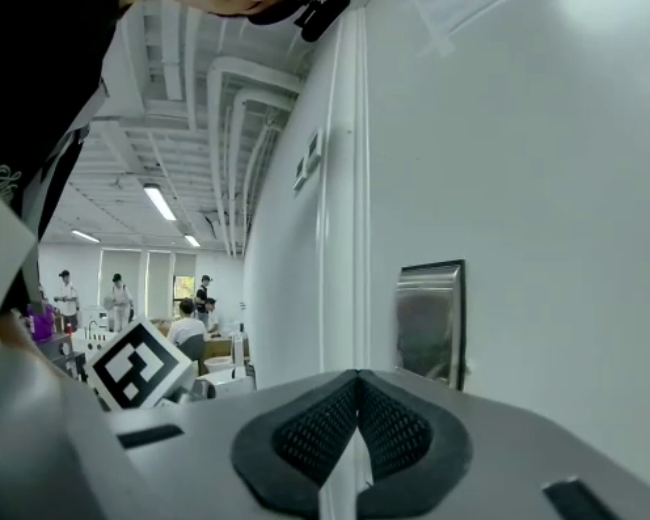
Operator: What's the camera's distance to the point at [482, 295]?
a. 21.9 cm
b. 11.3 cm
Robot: b
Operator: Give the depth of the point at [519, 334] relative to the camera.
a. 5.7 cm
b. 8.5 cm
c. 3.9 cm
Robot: b
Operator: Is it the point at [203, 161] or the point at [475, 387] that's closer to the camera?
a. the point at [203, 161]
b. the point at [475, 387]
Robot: b
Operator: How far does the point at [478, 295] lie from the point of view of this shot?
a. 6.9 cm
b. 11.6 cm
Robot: b
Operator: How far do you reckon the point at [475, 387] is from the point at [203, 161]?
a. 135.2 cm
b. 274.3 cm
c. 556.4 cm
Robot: b
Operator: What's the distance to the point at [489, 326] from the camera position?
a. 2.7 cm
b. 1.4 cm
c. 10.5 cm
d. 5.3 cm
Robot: c
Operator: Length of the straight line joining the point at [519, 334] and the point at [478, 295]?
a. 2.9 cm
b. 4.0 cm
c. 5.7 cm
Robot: b
